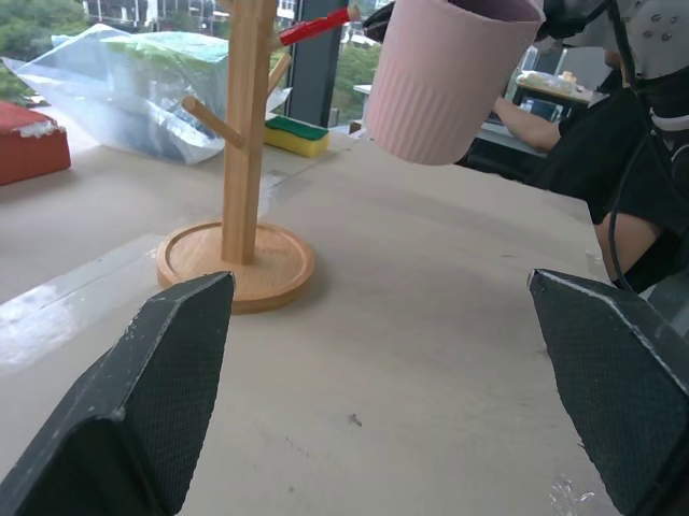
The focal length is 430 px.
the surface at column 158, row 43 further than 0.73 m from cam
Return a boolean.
false

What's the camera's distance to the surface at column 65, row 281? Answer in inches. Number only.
11.7

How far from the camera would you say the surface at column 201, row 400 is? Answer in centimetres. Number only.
7.9

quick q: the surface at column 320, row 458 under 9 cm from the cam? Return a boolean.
false

